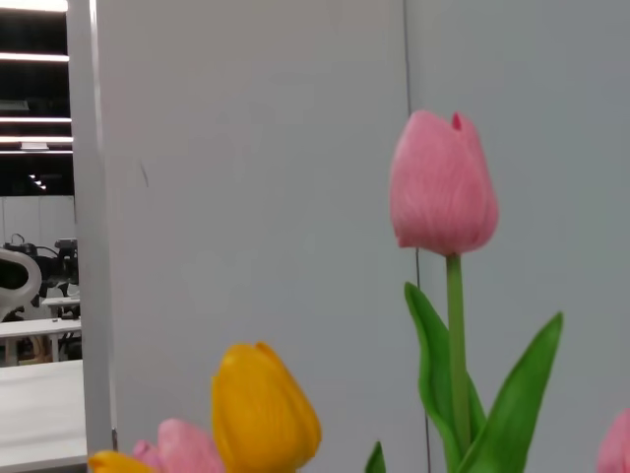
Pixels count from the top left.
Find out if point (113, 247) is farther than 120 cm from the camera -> No
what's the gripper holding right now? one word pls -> nothing
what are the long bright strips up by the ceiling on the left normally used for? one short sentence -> they're used to light up the room.
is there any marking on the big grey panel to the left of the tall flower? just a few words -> a small dark scuff mark
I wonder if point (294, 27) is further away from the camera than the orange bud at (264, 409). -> Yes
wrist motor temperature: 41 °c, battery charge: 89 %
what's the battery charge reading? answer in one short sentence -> the battery charge is at 89 %.
